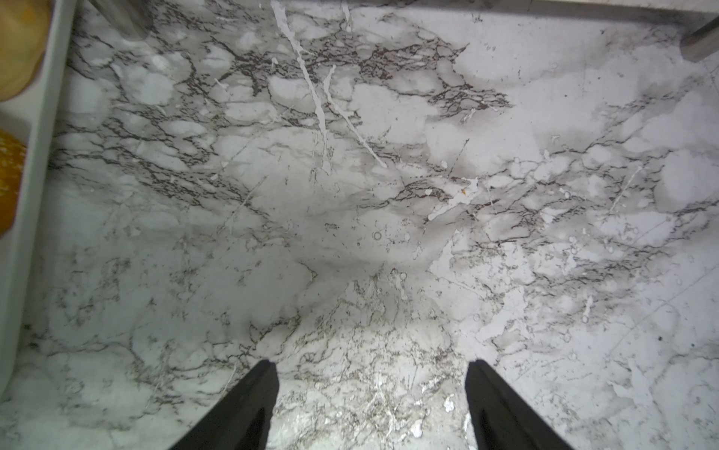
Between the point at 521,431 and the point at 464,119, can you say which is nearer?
the point at 521,431

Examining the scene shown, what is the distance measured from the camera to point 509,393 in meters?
0.08

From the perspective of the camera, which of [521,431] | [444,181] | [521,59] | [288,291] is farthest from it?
[521,59]

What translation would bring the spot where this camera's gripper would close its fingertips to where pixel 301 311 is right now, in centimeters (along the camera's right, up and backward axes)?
(-4.0, 0.3, -5.8)

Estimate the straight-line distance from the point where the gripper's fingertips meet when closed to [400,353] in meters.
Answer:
0.07

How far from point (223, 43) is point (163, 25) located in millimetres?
37

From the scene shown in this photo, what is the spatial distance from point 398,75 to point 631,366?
0.841ft

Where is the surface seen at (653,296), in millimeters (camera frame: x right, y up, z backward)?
(216, -47, -189)

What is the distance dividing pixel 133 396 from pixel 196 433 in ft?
0.39

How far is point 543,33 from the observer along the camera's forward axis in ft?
0.66

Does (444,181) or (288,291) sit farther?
(444,181)

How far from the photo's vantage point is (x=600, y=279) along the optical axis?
18.4 centimetres

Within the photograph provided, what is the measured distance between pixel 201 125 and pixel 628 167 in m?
0.31

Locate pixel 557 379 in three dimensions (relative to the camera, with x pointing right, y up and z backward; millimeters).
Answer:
(130, -96, -171)

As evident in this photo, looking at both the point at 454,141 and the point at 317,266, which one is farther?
the point at 454,141

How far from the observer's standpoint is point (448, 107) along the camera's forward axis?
0.18m

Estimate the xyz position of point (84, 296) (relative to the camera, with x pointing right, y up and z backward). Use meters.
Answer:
(-0.155, -0.035, -0.138)

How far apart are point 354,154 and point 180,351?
15.0cm

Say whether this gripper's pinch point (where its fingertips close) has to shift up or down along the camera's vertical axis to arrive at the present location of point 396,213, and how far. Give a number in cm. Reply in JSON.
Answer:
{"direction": "up", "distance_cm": 6.0}

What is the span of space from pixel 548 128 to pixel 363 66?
14.7 cm

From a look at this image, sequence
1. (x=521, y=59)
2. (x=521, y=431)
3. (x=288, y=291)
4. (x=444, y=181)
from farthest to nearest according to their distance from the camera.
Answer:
(x=521, y=59) > (x=444, y=181) > (x=288, y=291) > (x=521, y=431)

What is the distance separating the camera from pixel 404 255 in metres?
0.17

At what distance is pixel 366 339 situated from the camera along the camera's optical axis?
0.16 meters

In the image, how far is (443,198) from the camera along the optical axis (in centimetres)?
17.5

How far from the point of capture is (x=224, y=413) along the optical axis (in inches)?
2.66

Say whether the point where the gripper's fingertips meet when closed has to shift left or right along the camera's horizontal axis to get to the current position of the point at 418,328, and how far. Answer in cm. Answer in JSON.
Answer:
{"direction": "right", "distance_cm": 3.3}

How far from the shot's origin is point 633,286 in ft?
0.61
